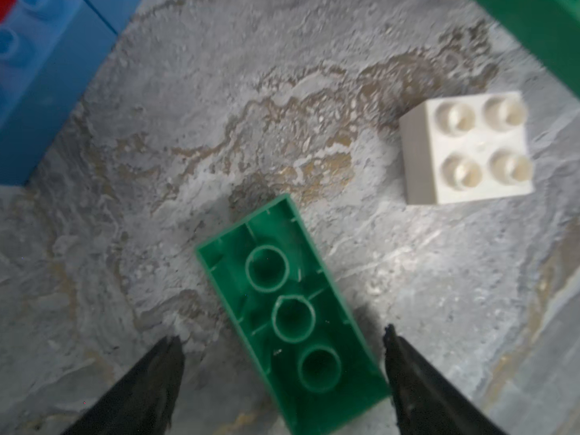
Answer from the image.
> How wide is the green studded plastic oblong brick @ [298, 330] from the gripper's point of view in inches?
1.3 inches.
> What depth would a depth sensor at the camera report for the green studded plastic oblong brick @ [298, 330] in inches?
3.4 inches.
